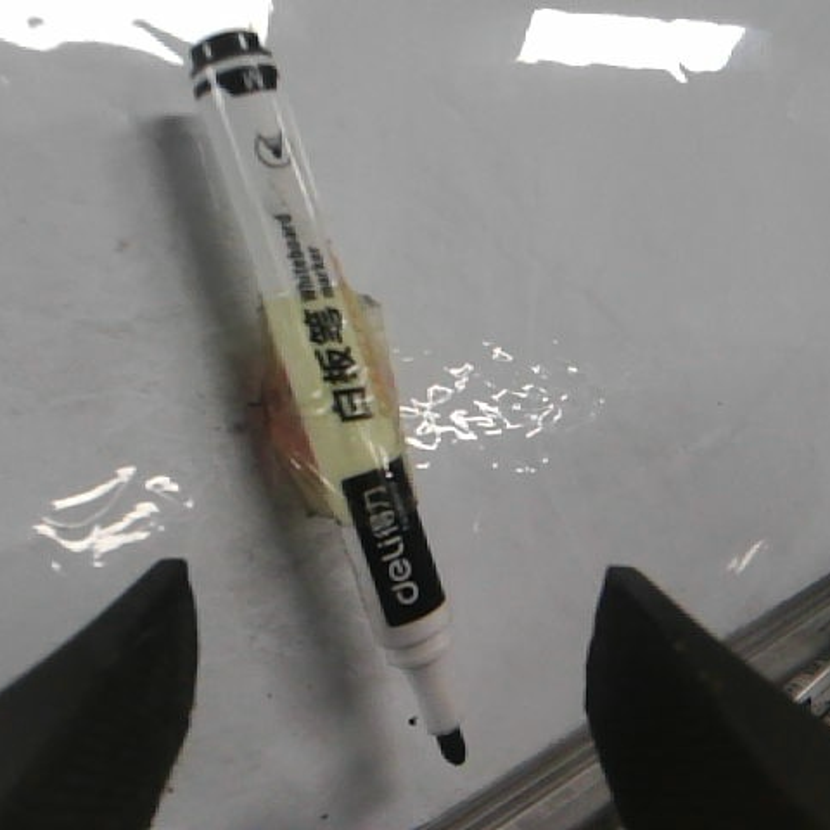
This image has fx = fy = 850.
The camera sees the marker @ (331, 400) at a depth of 144 millimeters.
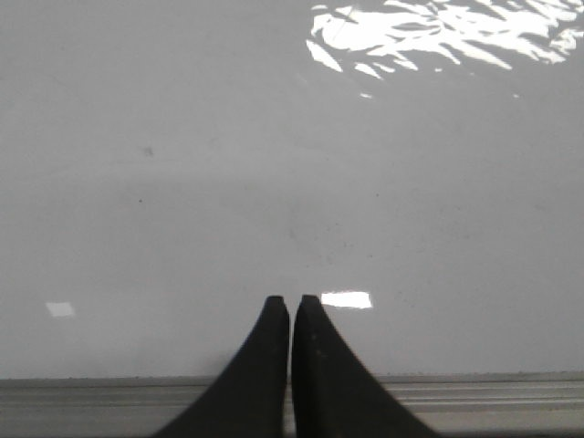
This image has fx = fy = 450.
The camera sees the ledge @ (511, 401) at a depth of 148 millimeters.
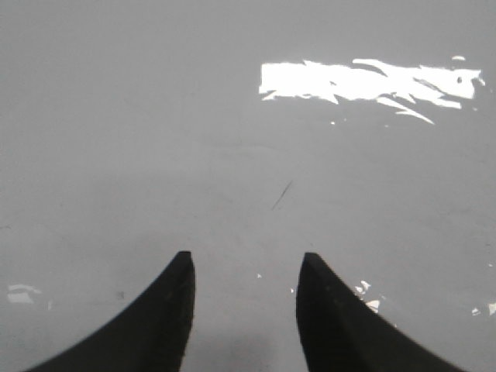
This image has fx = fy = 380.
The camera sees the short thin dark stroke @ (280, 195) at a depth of 180 millimeters.
